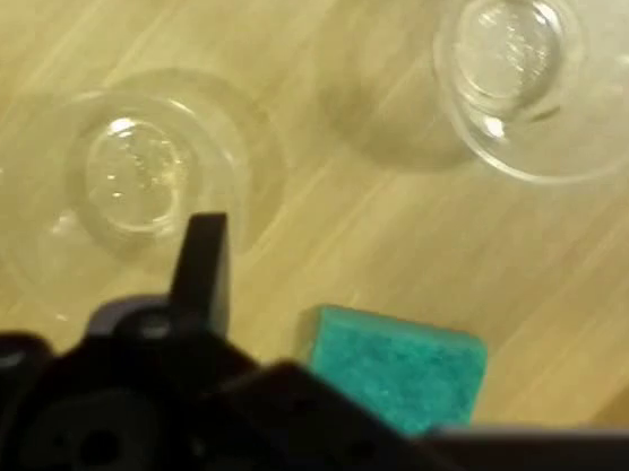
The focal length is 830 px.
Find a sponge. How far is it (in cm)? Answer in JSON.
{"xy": [406, 365], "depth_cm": 39.2}
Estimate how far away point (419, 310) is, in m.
0.410
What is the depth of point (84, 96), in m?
0.378
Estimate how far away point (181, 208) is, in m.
0.393
